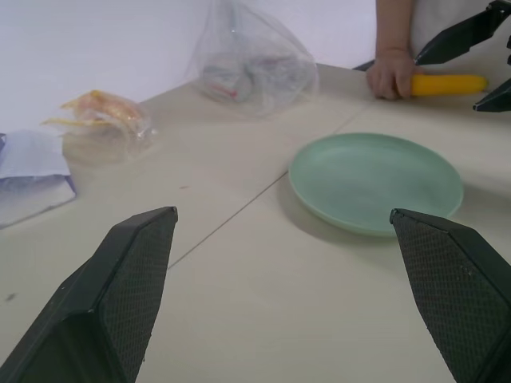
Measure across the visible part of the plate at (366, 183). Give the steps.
Physical size ≈ 18.7 cm
Opposite edges: (289, 172), (462, 197)
Size in pixels = √((462 - 289)² + (197 - 172)²) = 175 px
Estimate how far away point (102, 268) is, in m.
0.065
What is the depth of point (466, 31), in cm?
27.2
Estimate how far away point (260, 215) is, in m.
0.354
